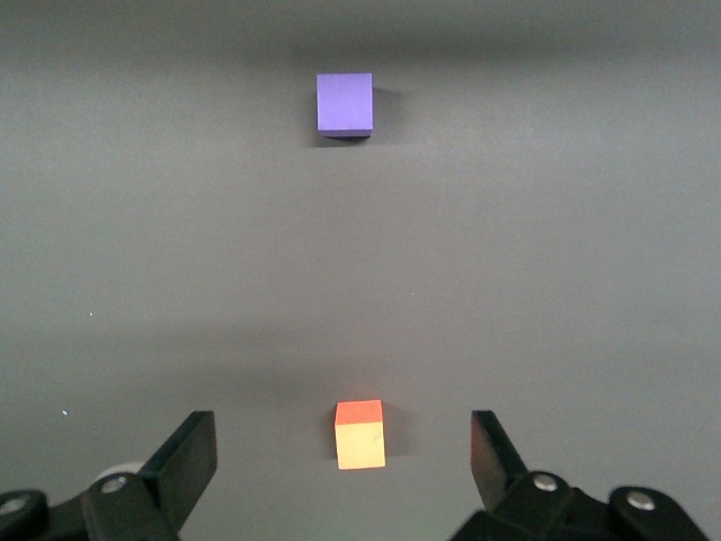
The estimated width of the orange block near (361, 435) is 0.063 meters.
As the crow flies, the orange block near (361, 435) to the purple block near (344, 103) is 0.404 meters.
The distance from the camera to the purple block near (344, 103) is 0.489 meters.
